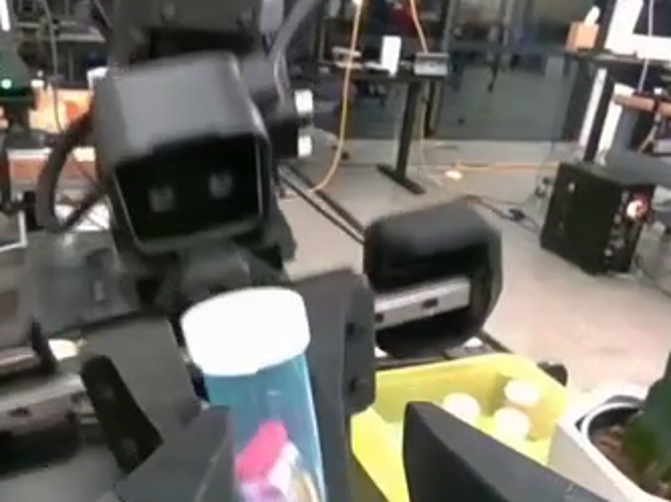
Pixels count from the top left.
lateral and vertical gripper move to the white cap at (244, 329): 1.6cm to the left; 0.9cm up
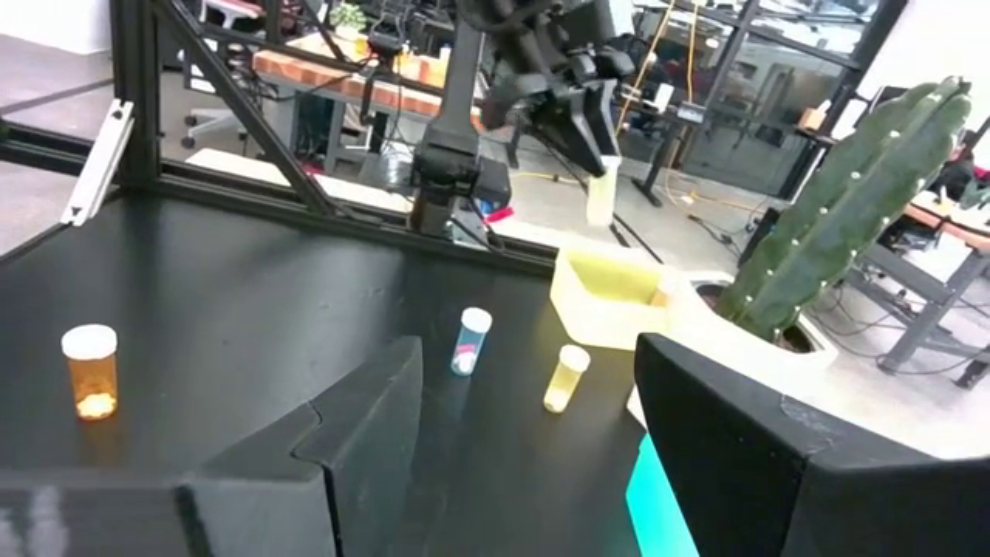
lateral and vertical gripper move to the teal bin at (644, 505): 10.0cm to the right; 23.0cm down
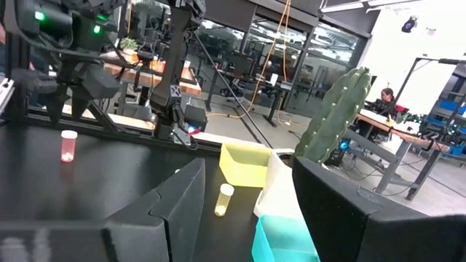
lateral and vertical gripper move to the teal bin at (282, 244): 8.2cm to the right; 29.2cm down
